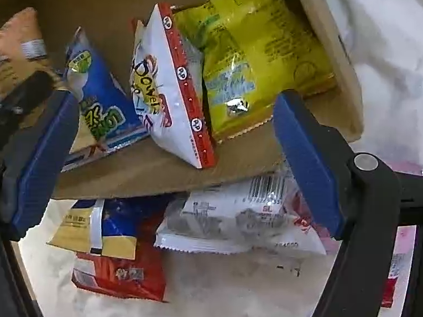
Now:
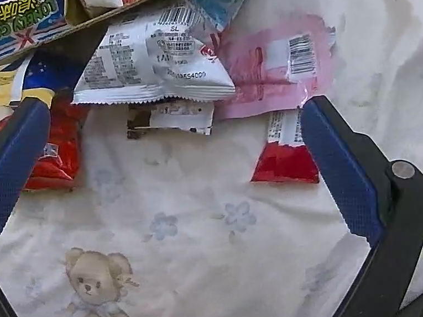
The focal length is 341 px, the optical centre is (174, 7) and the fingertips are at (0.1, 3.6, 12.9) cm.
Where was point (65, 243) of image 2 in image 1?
out of view
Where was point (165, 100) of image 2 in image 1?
[252, 249]
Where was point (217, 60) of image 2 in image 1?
[310, 230]
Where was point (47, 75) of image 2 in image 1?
[124, 213]
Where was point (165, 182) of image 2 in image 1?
[250, 290]
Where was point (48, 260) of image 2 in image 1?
out of view
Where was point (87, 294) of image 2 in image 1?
out of view
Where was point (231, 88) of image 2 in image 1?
[323, 253]
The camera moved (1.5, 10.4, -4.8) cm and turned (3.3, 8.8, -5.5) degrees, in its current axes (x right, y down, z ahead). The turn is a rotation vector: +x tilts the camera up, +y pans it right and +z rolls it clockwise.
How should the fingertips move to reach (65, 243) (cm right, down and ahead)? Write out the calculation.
Same point in image 1: out of view, so can't triangulate
Depth by eye ≈ 23.7 cm
Right of the camera ≈ -9.7 cm
Down from the camera ≈ 20.9 cm
Offset = (right, down, depth) - fingertips = (-9.7, 20.9, 23.7) - (0.1, 3.6, 12.9) = (-9.8, 17.3, 10.8) cm
If I closed now, would that point be between the fingertips? no
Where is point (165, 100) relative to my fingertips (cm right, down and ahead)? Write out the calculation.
Same point in image 1: (252, 249)
Lens distortion: too large to triangulate
Depth by eye ≈ 23.4 cm
Right of the camera ≈ -0.7 cm
Down from the camera ≈ 6.6 cm
Offset = (right, down, depth) - fingertips = (-0.7, 6.6, 23.4) - (0.1, 3.6, 12.9) = (-0.8, 3.0, 10.5) cm
If I closed now, would that point be between the fingertips? no
